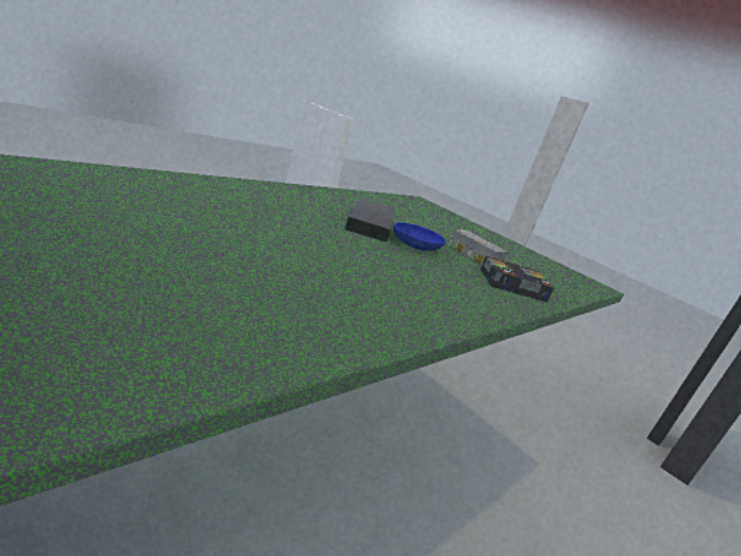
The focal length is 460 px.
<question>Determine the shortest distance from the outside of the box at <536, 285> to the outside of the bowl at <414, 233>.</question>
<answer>4 inches</answer>
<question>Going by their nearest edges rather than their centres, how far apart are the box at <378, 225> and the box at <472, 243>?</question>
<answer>7 inches</answer>
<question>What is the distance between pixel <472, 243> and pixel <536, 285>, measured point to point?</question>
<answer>9 inches</answer>
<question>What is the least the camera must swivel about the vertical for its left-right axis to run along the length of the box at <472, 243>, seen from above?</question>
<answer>52°</answer>
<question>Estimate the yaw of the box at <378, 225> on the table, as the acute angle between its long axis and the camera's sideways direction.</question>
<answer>85°</answer>
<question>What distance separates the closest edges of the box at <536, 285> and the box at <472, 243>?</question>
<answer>1 inch</answer>
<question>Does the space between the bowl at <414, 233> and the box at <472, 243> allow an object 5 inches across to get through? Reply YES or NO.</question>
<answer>NO</answer>
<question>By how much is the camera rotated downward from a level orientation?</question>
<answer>21°</answer>
